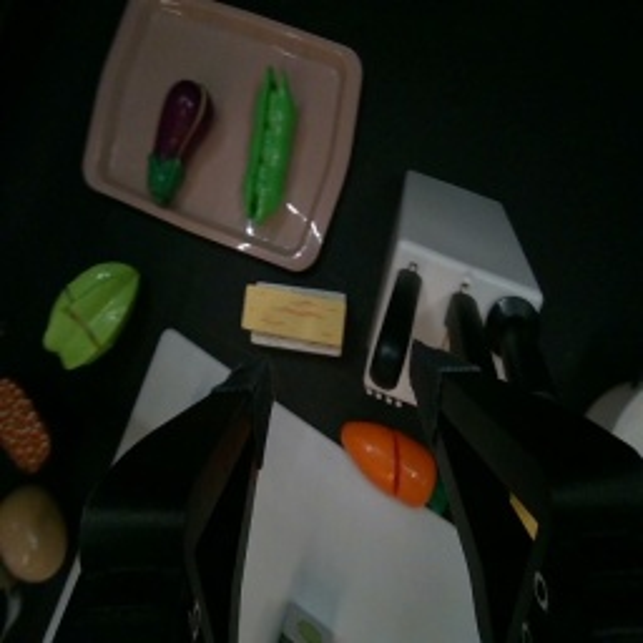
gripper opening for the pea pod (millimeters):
29
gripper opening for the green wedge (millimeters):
51
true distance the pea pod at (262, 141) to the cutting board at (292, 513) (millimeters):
223
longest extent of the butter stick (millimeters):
79
